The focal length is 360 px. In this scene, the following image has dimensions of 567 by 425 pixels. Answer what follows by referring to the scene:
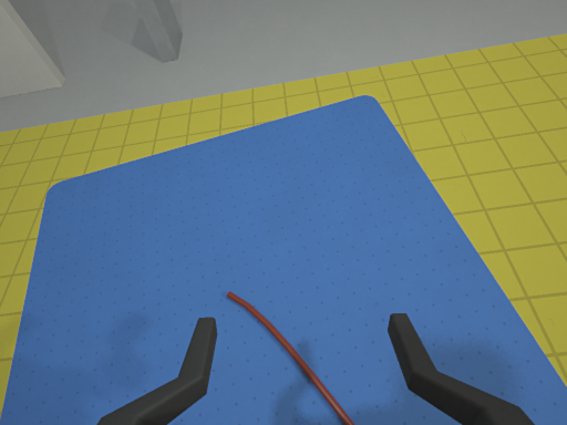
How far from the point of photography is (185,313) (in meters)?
0.27

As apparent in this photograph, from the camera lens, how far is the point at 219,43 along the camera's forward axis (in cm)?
200.2

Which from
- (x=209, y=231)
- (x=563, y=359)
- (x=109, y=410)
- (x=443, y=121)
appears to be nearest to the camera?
(x=563, y=359)

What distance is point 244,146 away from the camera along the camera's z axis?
14.43 inches

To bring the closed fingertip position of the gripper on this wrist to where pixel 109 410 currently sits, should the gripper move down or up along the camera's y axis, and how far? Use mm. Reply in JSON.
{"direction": "down", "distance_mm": 89}

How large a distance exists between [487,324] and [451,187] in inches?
4.51

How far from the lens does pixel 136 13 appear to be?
2382 millimetres

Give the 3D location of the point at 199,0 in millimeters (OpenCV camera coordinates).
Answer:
(-544, -1380, 2353)

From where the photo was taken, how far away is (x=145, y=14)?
1.77 m

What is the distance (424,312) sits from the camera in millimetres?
246

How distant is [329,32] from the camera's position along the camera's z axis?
1898 millimetres

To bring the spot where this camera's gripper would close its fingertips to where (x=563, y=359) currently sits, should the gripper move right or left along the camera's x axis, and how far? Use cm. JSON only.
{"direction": "right", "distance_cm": 16.1}

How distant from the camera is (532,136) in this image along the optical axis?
31.8 cm

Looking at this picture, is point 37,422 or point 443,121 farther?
point 443,121

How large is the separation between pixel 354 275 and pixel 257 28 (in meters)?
2.08

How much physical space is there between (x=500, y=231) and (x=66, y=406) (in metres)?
0.33

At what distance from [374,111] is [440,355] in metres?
0.24

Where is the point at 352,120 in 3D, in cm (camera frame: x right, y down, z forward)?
(7.0, -9.3, 36.5)

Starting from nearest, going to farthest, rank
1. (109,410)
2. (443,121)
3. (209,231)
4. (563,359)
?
(563,359) < (109,410) < (209,231) < (443,121)

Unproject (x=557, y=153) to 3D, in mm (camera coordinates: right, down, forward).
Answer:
(231, -50, 304)

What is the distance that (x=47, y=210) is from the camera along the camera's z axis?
35.6cm

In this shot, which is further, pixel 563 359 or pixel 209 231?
pixel 209 231

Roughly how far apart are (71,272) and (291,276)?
0.625 ft

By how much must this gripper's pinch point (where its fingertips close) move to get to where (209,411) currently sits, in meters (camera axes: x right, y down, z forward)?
(-0.054, 0.085, 0.096)

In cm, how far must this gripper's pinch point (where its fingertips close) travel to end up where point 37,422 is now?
22.7

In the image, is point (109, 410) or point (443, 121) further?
point (443, 121)

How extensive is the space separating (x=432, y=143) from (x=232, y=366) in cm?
25.5
